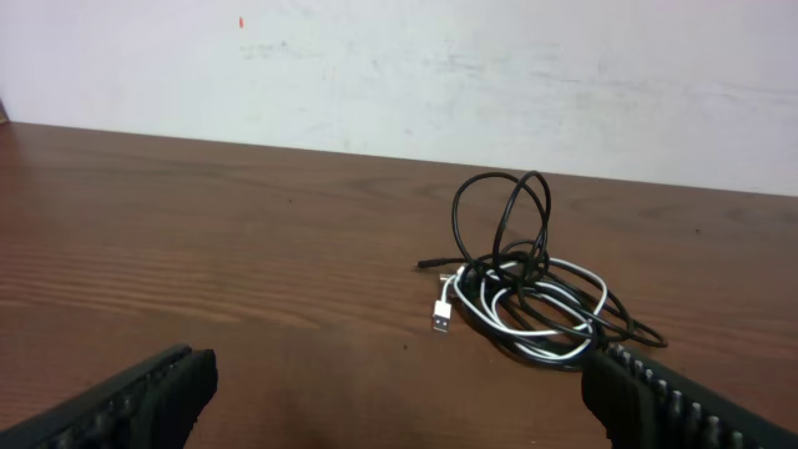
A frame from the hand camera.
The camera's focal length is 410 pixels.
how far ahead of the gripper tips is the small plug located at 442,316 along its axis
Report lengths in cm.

roughly 19.2 cm

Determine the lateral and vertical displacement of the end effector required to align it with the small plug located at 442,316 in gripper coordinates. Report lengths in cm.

right by 3.3 cm and down by 13.9 cm

